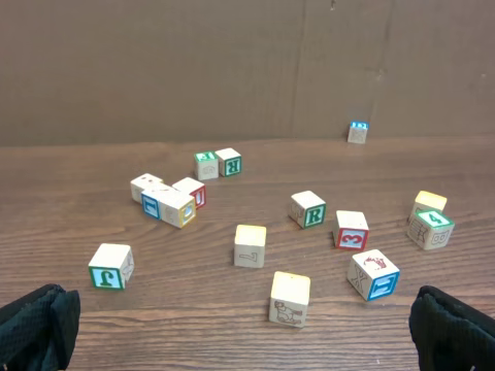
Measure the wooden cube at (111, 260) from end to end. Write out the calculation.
Real span ≈ 4.1 cm
Edge pixels: (111, 244), (111, 289)
Span in the image = 289 - 244 = 45 px
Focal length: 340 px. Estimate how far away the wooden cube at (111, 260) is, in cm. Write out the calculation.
Distance = focal length × real span / span in the image = 340 × 4.1 / 45 = 31.0 cm
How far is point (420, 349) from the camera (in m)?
0.090
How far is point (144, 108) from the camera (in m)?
0.607
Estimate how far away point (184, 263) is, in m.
0.344
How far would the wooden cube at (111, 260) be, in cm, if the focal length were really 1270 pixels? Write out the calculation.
Distance = focal length × real span / span in the image = 1270 × 4.1 / 45 = 115.7 cm
